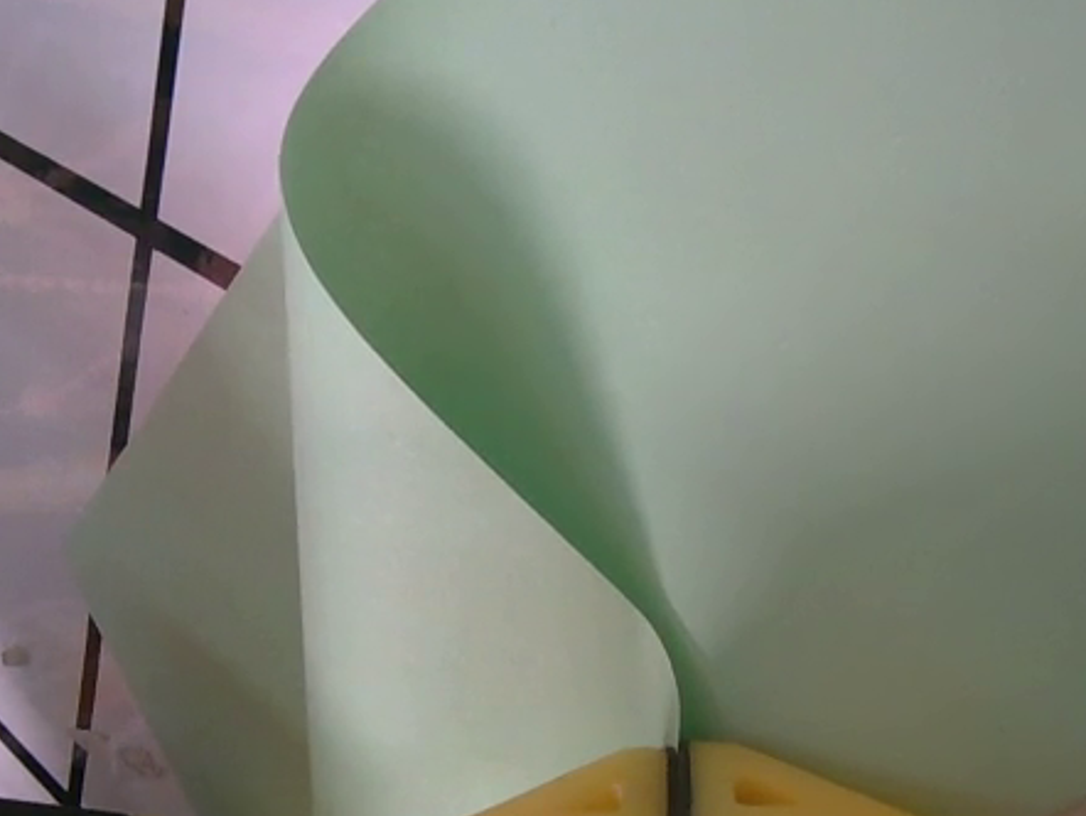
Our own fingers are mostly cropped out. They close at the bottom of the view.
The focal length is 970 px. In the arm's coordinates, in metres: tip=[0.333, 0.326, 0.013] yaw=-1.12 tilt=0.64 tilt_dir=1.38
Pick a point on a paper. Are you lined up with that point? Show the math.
Paper: pixel (932, 333)
Going straight down, the gripper lands at: (694, 788)
Offset right in the image ≈ 0.023 m
Offset up in the image ≈ 0.043 m
Image right, in the arm's axes = (cos(yaw), sin(yaw)) = (cos(-1.12), sin(-1.12)) = (0.436, -0.900)
Image up, in the arm's axes = (-sin(yaw), cos(yaw)) = (0.900, 0.436)
Move = offset right × image right + offset up × image up = 0.023 × (0.436, -0.900) + 0.043 × (0.900, 0.436) = (0.049, -0.002) m
Goal = tip + move = (0.333, 0.326) + (0.049, -0.002) = (0.382, 0.324) m
Distance to move = √(0.049² + (-0.002)²) = 0.049 m
Lined up (within 0.02 m)? 0.049 ≥ 0.02, so no
